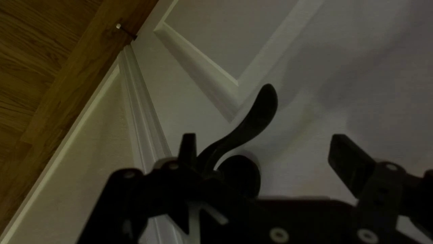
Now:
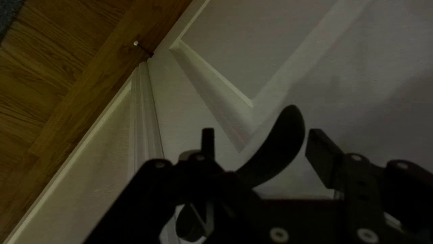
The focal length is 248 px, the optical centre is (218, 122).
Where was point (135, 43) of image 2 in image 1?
[117, 26]
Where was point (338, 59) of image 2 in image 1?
[303, 42]
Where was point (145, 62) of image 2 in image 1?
[129, 45]
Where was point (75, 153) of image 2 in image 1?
[69, 138]
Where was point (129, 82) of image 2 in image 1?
[116, 66]
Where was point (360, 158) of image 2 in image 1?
on the gripper
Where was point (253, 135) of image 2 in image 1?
[239, 108]
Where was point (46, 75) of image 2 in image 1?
[31, 63]
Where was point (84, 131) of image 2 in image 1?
[74, 117]
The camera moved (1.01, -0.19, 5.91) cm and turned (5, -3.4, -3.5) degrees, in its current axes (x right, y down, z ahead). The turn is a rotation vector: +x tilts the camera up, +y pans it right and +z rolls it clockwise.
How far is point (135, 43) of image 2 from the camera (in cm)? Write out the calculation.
In image 1: (117, 26)
Lens distortion: small
Without the rotation = (117, 26) rotated by (-5, 3.4, 3.5) degrees = (142, 47)
Parallax in x = 142 - 135 = 7 px, too small to triangulate
Depth ≈ 92.2 cm
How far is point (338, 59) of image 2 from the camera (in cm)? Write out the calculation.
In image 1: (303, 42)
Lens distortion: small
Without the rotation = (303, 42) rotated by (-5, 3.4, 3.5) degrees = (322, 69)
Parallax in x = 322 - 338 = -16 px
Pixels from centre = 322 - 218 = 104 px
Depth = (focal length × move right - pixels from centre × move ahead) / parallax = (248 × 1.01 - 104 × 5.91) / (-16) = (250.48 - 614.64) / (-16) = -364.16 / (-16) = 22.8 cm
